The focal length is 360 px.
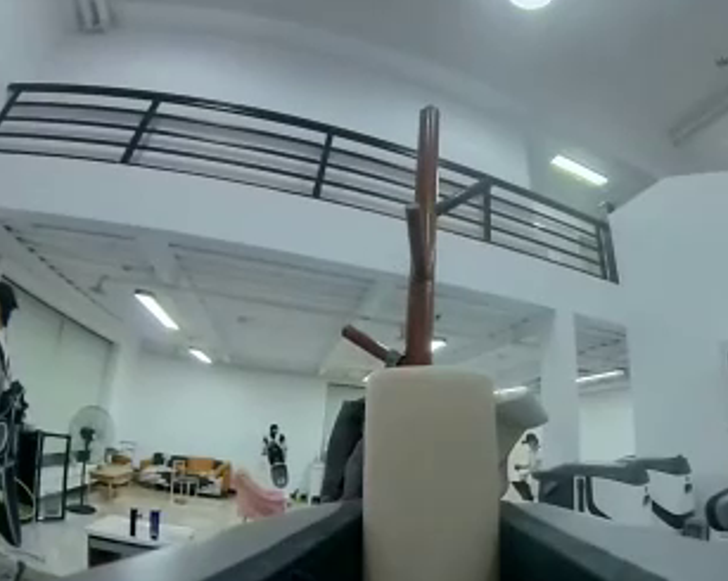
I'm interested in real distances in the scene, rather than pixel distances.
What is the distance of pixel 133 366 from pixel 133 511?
565.0cm

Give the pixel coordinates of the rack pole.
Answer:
(423,233)

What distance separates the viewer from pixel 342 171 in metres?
2.929

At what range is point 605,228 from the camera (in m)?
3.499

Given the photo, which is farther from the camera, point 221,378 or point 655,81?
point 221,378

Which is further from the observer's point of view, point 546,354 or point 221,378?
point 221,378

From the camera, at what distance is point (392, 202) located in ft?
9.724

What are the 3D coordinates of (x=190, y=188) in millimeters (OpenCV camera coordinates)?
(-1196, -709, 2403)

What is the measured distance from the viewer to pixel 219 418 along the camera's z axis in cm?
648.5

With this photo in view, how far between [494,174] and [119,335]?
6469 mm

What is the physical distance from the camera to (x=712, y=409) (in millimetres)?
1792

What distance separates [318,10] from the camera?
10.491 feet

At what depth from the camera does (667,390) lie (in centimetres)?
225.3

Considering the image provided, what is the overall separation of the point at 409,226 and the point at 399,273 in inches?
85.63

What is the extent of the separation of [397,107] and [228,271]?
90.41 inches

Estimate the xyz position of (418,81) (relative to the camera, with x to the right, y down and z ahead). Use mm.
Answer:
(540, -2342, 3725)

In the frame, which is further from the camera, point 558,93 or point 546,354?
point 558,93

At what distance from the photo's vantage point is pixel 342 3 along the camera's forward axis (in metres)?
3.136
